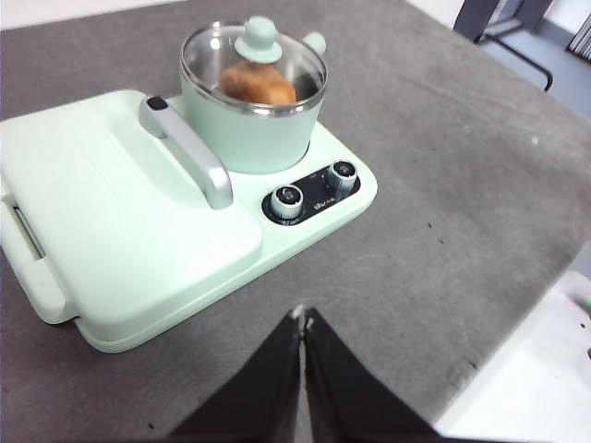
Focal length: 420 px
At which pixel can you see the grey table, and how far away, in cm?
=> [442, 185], 61 cm
